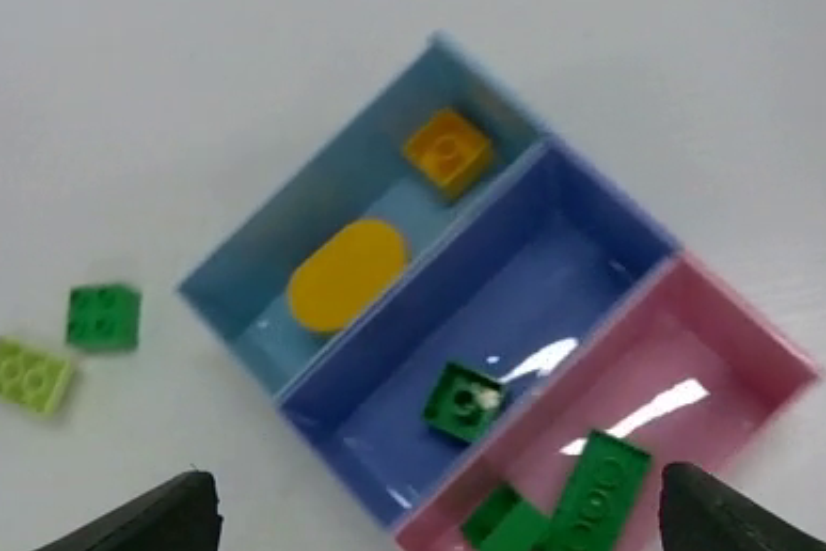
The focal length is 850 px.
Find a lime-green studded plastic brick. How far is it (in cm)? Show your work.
Position in the image: (24, 374)
Edge pixels: (15, 402), (37, 349)
Size in pixels = sqrt((37 - 15)^2 + (402 - 349)^2) = 57 px
Real size ≈ 3.0 cm
Distance from the camera = focal length * real size / size in pixels = 850 * 3.0 / 57 = 44.7 cm
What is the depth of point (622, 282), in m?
0.41
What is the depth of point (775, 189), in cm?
40.8
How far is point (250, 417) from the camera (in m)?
0.43
